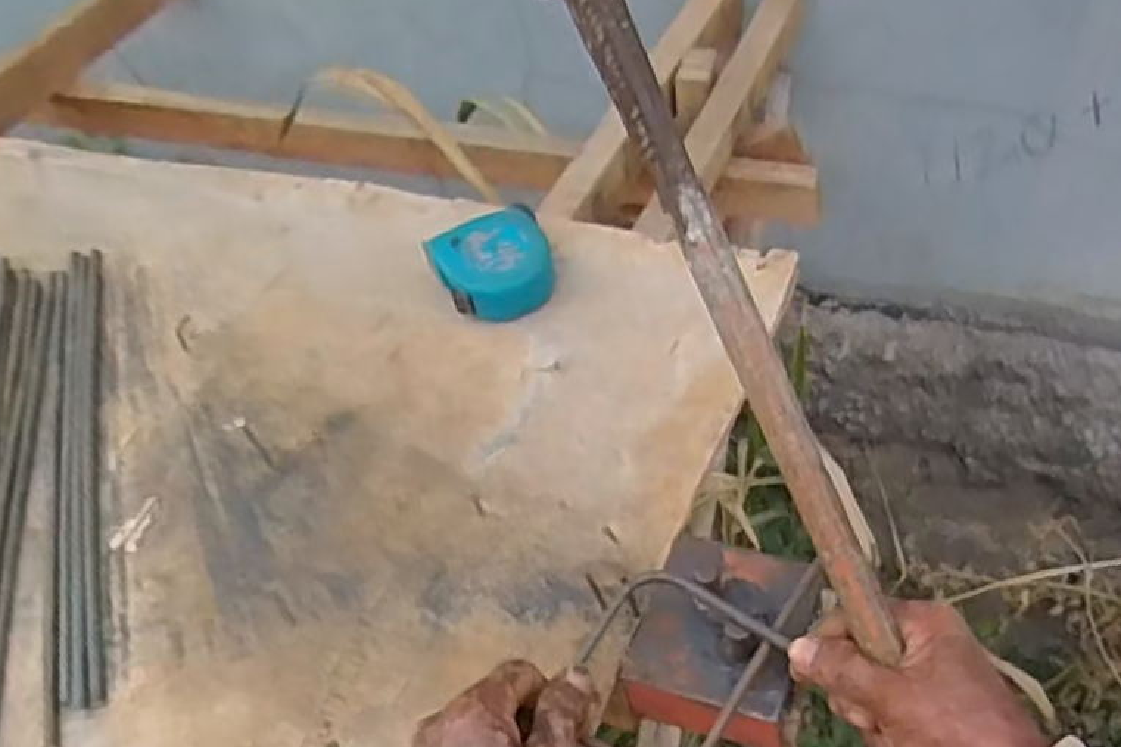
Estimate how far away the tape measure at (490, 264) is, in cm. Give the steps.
Edge pixels: (443, 287), (548, 239)
True size ≈ 8.3 cm
Apparent size = √((548 - 443)² + (287 - 239)²) = 115 px
Focal length ≈ 950 px
Distance = focal length · true size / apparent size = 950 · 8.3 / 115 = 68.6 cm
